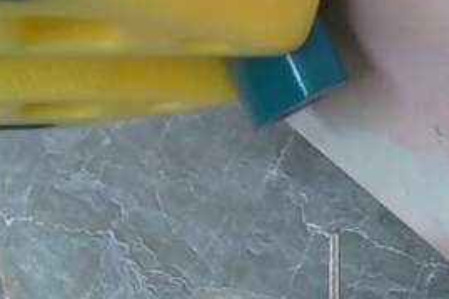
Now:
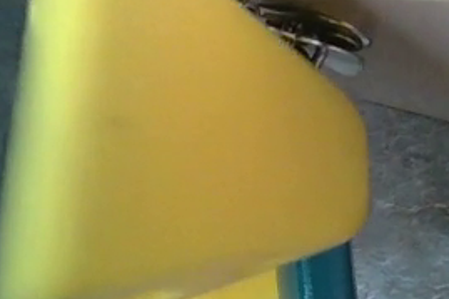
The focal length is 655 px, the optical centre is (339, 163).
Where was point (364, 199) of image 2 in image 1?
moved
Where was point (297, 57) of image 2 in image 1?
moved
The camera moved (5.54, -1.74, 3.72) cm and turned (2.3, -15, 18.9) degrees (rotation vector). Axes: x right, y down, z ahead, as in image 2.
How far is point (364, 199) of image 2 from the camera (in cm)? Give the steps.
In image 1: it moved, so can't triangulate
Depth by eye ≈ 8.0 cm
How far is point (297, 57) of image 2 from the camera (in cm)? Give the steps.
In image 1: it moved, so can't triangulate
Depth by eye ≈ 7.0 cm
